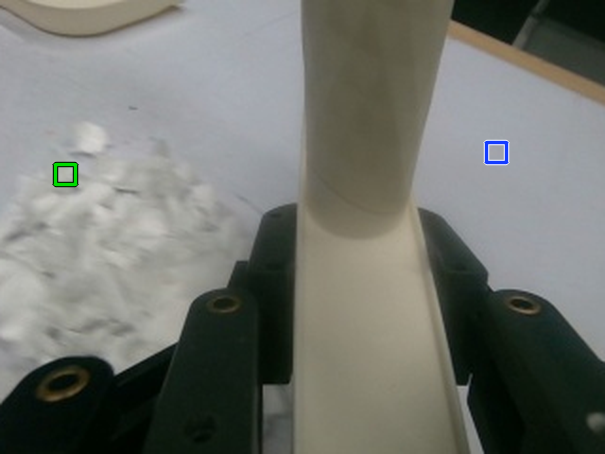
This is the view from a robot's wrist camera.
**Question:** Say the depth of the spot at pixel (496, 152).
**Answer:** 266 mm

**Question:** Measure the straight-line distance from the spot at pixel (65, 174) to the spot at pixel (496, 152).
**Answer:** 249 mm

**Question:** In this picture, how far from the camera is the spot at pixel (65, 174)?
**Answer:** 192 mm

